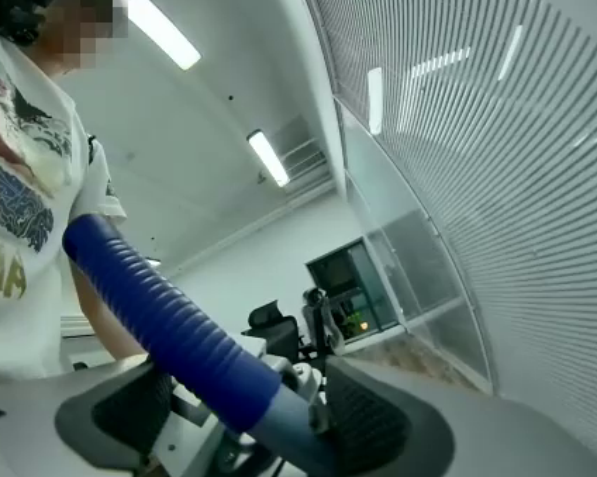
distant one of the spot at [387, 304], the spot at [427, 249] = the spot at [387, 304]
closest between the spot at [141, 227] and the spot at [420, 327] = the spot at [420, 327]
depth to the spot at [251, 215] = 4.58 m
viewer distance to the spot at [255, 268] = 4.49 m
